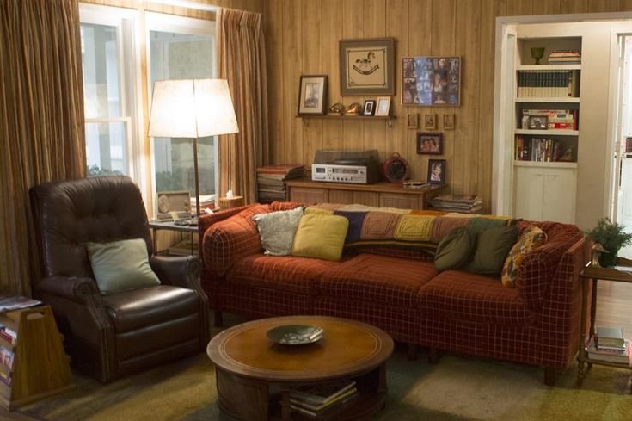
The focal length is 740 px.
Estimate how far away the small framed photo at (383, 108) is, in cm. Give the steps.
Edges: (382, 96), (382, 117)
Physical span ≈ 16.9 cm
Span in the image = 117 - 96 = 21 px
Depth = focal length * physical span / span in the image = 740 * 16.9 / 21 = 595.5 cm
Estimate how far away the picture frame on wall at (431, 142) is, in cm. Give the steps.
Edges: (416, 143), (443, 143)
Physical span ≈ 22.2 cm
Span in the image = 443 - 416 = 27 px
Depth = focal length * physical span / span in the image = 740 * 22.2 / 27 = 608.4 cm
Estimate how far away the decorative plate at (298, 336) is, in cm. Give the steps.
Edges: (266, 335), (324, 335)
Physical span ≈ 27.8 cm
Span in the image = 324 - 266 = 58 px
Depth = focal length * physical span / span in the image = 740 * 27.8 / 58 = 354.7 cm
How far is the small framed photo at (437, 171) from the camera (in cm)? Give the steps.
Edges: (436, 158), (436, 184)
Physical span ≈ 20.6 cm
Span in the image = 184 - 158 = 26 px
Depth = focal length * physical span / span in the image = 740 * 20.6 / 26 = 586.3 cm
